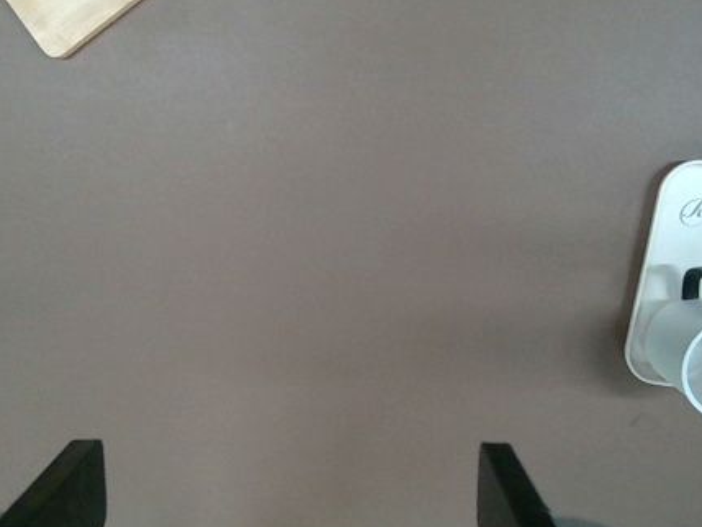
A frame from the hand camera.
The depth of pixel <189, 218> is 614 millimeters.
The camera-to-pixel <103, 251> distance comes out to 620 millimeters.
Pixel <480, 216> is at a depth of 614 millimeters.
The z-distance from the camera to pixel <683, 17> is 579 millimeters.
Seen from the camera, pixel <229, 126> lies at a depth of 598 millimeters.
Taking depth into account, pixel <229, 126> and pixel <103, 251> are 177 millimeters apart.
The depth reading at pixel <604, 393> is 649 millimeters.
